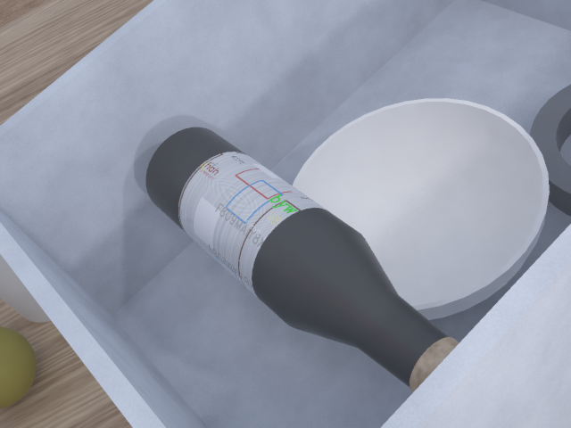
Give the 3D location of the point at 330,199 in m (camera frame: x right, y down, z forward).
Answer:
(0.030, -0.010, 0.490)

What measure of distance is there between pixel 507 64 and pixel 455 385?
1.203 feet

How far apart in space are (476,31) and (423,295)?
0.242m

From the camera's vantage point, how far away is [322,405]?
435mm

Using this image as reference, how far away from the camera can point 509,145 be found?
450 mm

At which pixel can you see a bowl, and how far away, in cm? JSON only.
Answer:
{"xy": [435, 197], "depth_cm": 49.0}

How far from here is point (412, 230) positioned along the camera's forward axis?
1.582 ft

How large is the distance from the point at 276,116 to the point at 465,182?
0.148 m

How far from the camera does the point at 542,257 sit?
25.6 centimetres

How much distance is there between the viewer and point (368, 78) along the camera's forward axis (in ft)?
1.929

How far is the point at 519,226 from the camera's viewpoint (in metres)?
0.438

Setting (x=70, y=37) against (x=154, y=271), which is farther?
(x=70, y=37)

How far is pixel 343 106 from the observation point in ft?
1.902

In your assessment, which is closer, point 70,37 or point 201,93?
point 201,93

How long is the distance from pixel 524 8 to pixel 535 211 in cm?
21.6

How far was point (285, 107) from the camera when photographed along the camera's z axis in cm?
54.4

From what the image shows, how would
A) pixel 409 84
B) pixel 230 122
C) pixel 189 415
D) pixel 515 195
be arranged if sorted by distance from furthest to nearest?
pixel 409 84
pixel 230 122
pixel 515 195
pixel 189 415

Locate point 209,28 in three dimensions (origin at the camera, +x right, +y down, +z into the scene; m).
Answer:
(-0.049, -0.118, 0.470)
